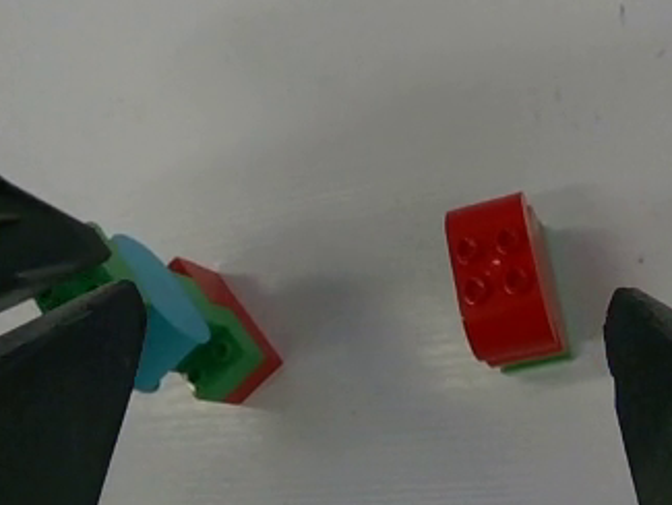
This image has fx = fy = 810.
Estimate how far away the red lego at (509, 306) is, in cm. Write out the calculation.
True span ≈ 6.4 cm
Edge pixels: (486, 204), (523, 363)
Span in the image = √((523 - 486)² + (363 - 204)²) = 163 px
Depth = focal length × true span / span in the image = 810 × 6.4 / 163 = 31.8 cm
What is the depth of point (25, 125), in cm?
50.0
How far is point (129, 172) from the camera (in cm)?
46.3
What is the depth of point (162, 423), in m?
0.410
